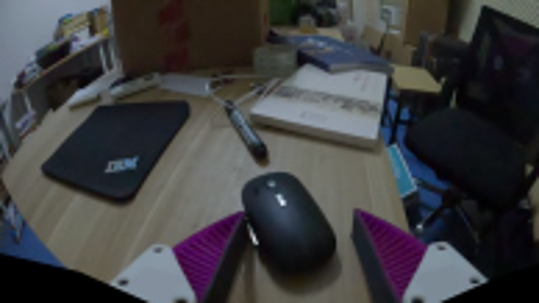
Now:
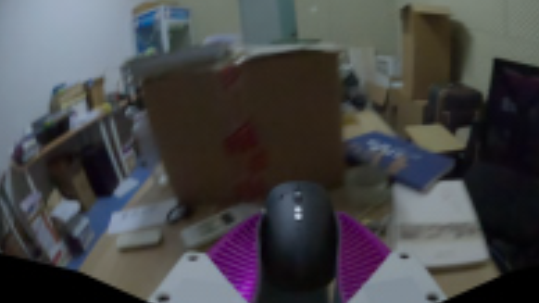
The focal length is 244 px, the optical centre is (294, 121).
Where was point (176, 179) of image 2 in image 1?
[124, 54]
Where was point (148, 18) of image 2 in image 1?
out of view
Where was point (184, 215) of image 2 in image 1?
[122, 80]
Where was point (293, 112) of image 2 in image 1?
out of view
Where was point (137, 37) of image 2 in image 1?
out of view
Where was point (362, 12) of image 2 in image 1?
out of view
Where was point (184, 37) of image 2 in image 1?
out of view
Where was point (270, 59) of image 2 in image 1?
out of view
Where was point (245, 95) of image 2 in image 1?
out of view
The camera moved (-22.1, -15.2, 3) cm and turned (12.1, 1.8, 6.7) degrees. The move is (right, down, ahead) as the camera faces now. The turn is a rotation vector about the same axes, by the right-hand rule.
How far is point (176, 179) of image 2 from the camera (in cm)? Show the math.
In image 1: (124, 54)
Lens distortion: too large to triangulate
Depth ≈ 49.2 cm
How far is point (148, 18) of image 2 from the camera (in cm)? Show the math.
In image 1: out of view, so can't triangulate
Depth ≈ 273.3 cm
